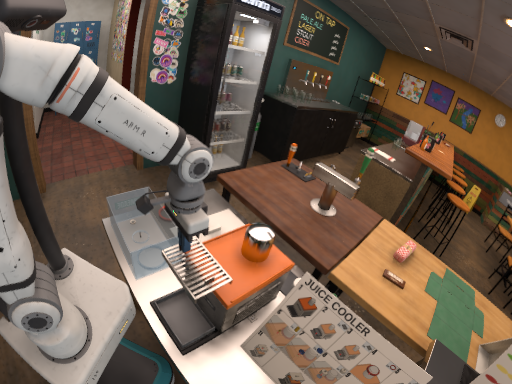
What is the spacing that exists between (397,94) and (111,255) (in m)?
6.41

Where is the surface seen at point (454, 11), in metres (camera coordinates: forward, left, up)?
(1.304, -1.973, 1.794)

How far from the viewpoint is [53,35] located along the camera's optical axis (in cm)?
264.4

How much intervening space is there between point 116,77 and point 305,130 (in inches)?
123.08

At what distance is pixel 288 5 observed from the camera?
8.042 feet

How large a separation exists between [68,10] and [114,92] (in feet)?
17.02

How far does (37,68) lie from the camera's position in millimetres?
149

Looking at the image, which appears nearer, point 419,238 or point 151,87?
point 151,87

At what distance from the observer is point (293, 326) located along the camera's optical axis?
525 millimetres

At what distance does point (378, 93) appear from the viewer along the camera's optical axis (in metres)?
5.30

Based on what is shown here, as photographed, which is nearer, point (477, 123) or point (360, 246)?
point (360, 246)

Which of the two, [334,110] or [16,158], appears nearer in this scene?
[16,158]

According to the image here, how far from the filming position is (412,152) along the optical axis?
1.66 meters

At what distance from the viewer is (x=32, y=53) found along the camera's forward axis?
13.8 cm

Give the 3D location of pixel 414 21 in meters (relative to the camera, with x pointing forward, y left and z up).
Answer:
(2.173, -2.151, 2.314)

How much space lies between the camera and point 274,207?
41.88 inches

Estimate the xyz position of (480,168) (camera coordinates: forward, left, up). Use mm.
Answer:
(3781, -5138, 538)

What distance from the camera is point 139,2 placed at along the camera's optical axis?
2.31 meters

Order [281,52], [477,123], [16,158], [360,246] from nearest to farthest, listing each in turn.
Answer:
[16,158] → [360,246] → [281,52] → [477,123]

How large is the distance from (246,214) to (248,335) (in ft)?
5.46

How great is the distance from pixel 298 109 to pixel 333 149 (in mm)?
1539

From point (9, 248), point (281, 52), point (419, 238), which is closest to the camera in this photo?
point (9, 248)

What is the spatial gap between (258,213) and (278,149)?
221.9cm
